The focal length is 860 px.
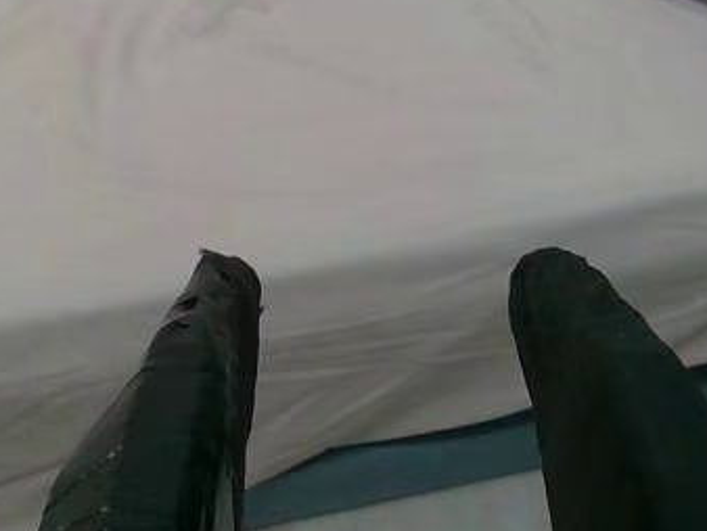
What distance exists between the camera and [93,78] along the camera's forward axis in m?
0.456

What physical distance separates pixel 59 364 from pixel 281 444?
140 mm

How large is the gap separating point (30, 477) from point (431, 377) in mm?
228

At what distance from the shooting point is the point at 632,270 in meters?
0.441

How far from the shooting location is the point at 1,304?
0.403 metres

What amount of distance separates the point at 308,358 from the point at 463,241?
0.100m

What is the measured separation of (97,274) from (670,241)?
28.3 centimetres

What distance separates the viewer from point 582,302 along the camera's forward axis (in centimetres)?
9.3

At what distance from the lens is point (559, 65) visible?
0.450 metres

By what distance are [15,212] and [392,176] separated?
0.190 meters

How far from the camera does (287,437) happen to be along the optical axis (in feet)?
1.624

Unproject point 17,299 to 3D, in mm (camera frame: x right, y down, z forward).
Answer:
(-162, 17, 403)

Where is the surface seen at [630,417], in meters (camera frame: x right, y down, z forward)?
(0.024, 0.013, 0.075)

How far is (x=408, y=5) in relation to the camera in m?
0.472

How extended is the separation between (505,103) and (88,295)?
23.1 cm

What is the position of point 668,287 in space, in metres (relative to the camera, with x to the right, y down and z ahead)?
(0.165, 0.011, 0.458)

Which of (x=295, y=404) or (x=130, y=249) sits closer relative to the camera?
(x=130, y=249)

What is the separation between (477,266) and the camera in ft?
1.380

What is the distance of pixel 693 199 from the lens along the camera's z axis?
0.423 m
